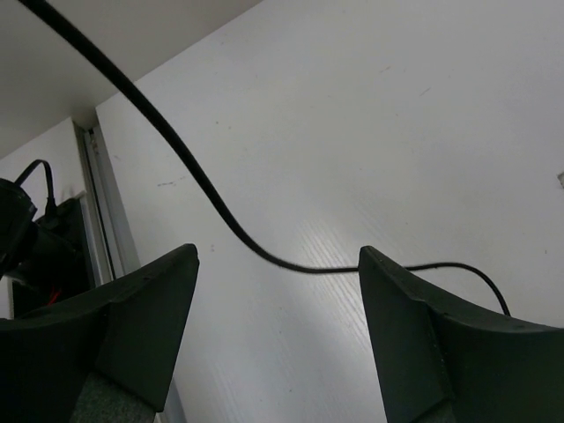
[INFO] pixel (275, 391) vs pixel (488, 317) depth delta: 8 in
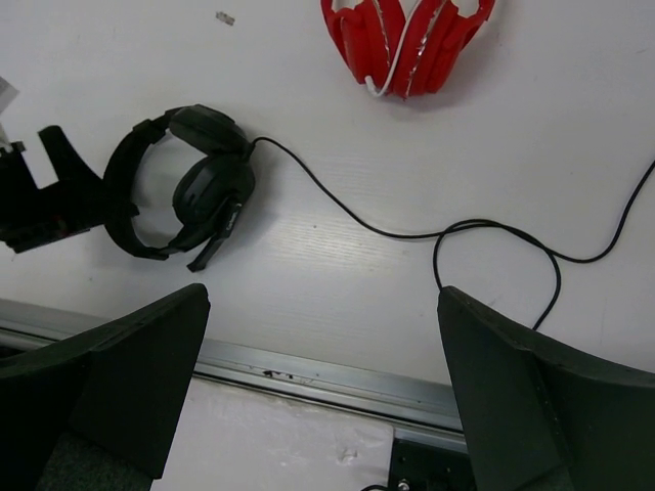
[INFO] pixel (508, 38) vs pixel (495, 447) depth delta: 12 in
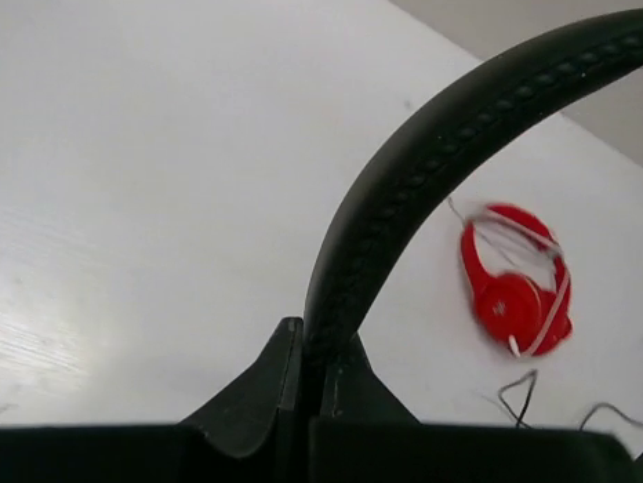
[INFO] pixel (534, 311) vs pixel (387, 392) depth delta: 21 in
